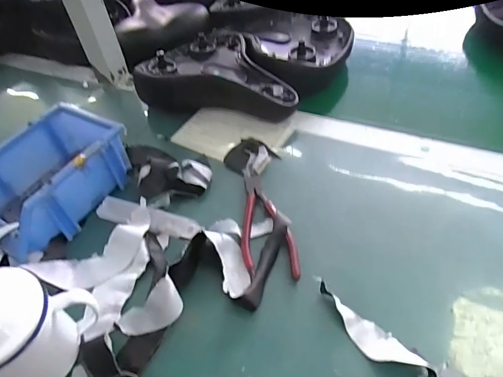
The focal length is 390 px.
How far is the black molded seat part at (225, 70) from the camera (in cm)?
61.2
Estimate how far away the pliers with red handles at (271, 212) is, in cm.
43.9
